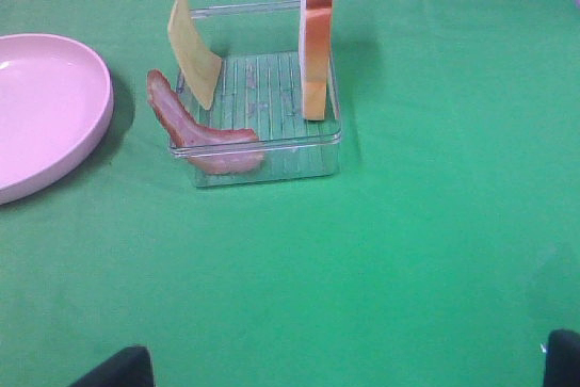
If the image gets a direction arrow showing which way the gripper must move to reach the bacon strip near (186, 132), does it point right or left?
Left.
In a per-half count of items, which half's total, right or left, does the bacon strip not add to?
Right.
